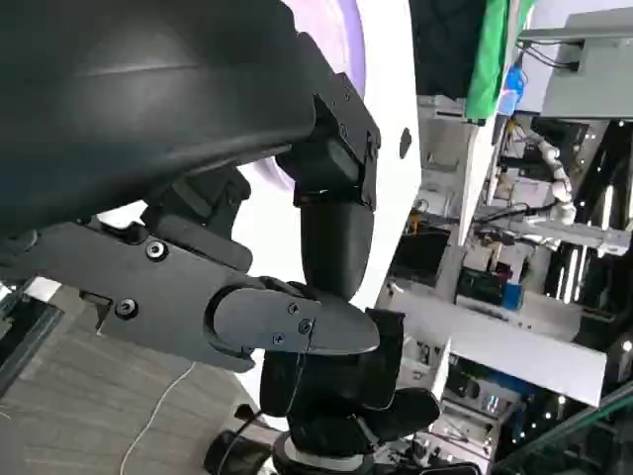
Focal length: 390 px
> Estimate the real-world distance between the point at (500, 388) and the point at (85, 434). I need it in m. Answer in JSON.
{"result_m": 4.13}
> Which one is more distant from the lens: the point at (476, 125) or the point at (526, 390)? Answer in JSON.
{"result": "point at (526, 390)"}
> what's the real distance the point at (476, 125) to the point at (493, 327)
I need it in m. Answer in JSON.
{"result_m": 2.06}
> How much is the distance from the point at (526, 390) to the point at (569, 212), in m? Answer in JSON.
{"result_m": 2.50}
